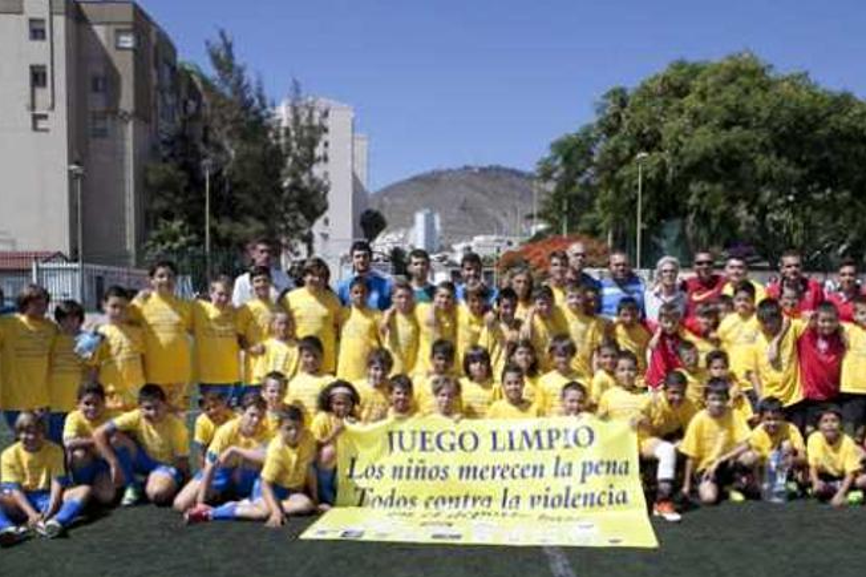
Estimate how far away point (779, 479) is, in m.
6.992
